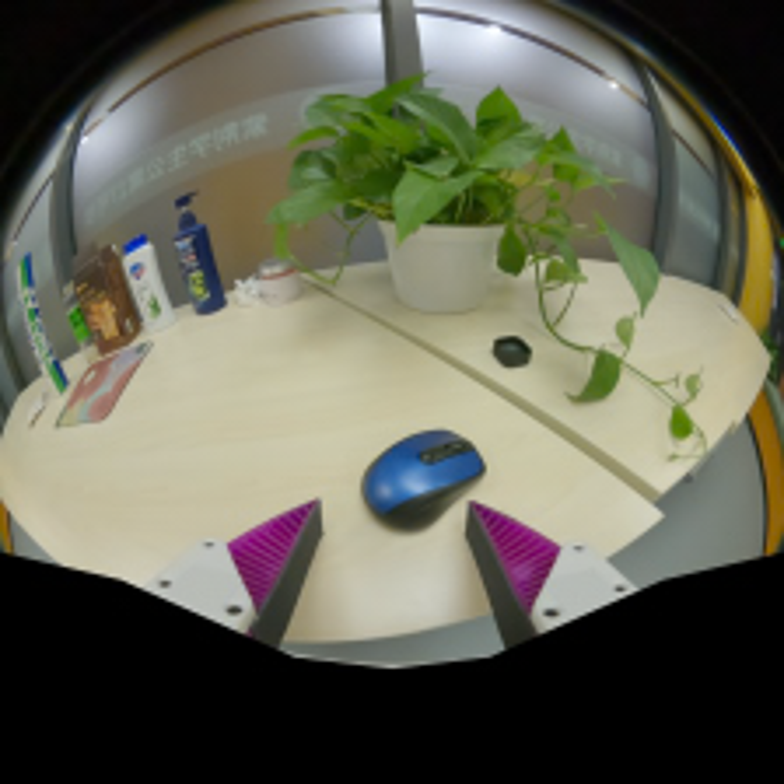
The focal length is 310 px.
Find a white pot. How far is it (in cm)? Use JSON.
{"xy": [435, 267], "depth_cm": 36.3}
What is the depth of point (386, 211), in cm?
34.7
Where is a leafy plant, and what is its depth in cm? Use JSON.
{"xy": [404, 152], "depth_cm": 26.8}
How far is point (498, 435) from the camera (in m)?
0.259
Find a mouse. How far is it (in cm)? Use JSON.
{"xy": [421, 474], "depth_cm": 19.4}
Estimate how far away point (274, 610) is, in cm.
7.6
